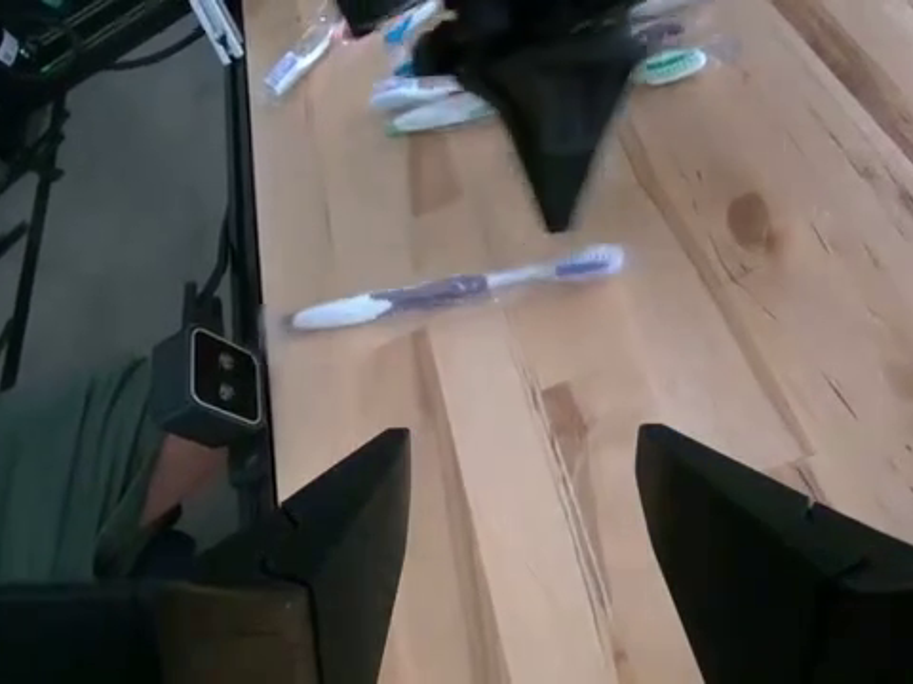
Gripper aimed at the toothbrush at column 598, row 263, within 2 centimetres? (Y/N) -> N
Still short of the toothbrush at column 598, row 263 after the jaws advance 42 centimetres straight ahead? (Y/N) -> N
